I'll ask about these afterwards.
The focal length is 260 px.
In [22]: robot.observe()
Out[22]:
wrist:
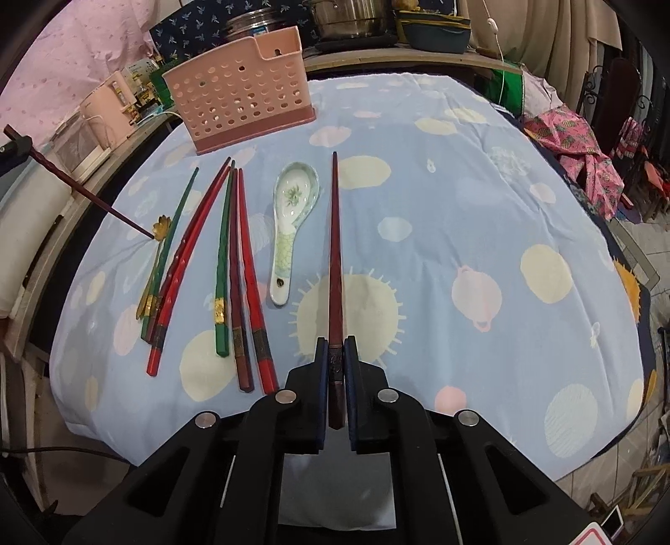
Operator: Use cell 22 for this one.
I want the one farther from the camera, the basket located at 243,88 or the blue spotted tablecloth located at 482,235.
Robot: The basket
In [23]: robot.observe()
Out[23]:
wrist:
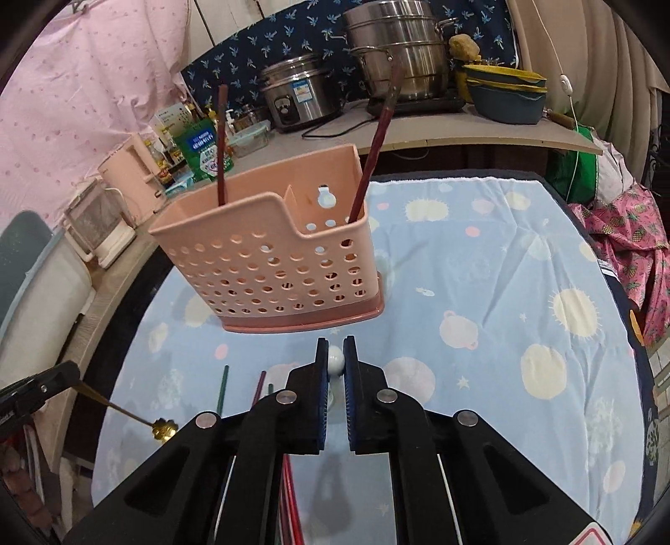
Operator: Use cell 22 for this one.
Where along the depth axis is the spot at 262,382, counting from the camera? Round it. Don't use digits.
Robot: Thirteen centimetres
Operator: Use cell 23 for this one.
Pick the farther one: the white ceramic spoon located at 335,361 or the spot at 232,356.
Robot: The spot at 232,356
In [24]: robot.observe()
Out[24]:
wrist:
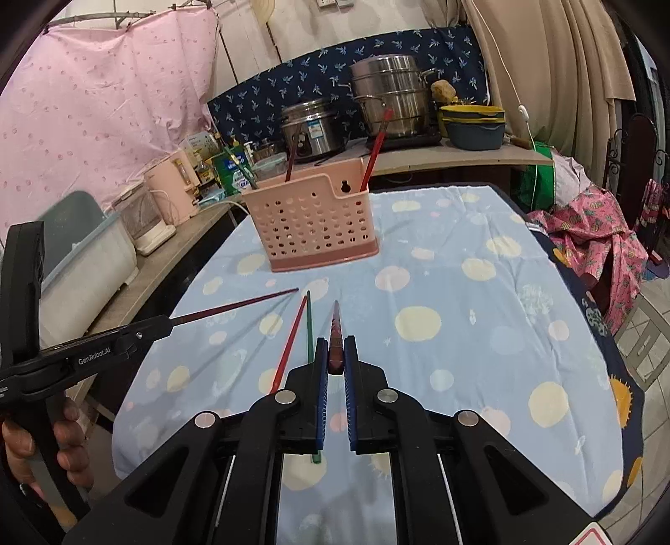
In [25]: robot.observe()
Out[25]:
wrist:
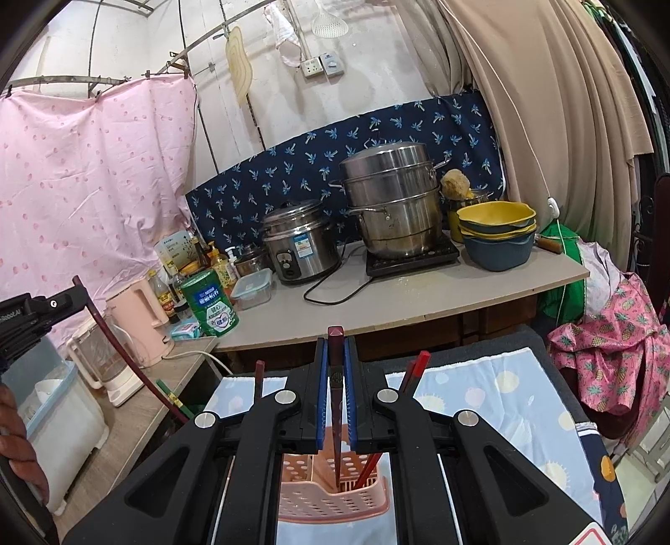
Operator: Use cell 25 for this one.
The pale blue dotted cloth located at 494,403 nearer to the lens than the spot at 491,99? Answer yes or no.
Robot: Yes
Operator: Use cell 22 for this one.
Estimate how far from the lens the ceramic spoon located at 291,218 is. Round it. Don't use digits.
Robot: Nineteen centimetres
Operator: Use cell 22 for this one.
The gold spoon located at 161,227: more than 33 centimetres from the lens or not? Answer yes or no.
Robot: No
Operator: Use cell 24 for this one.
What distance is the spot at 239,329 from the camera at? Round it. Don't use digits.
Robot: Thirty-five centimetres
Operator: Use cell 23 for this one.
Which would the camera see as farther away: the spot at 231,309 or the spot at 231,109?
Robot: The spot at 231,109
